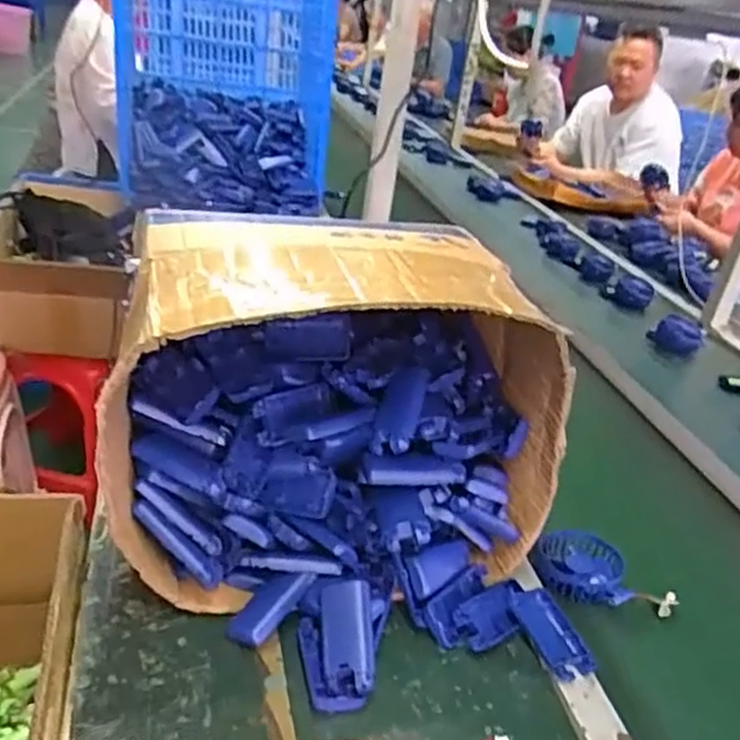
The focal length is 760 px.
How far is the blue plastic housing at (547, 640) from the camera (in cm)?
70.5
